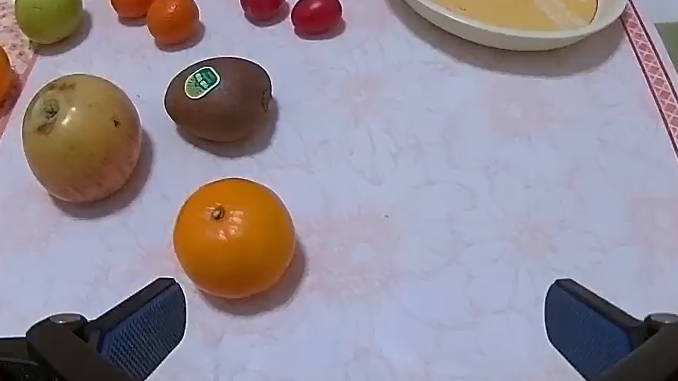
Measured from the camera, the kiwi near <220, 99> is 11.9 inches away.
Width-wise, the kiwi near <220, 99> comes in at 2.5 inches.
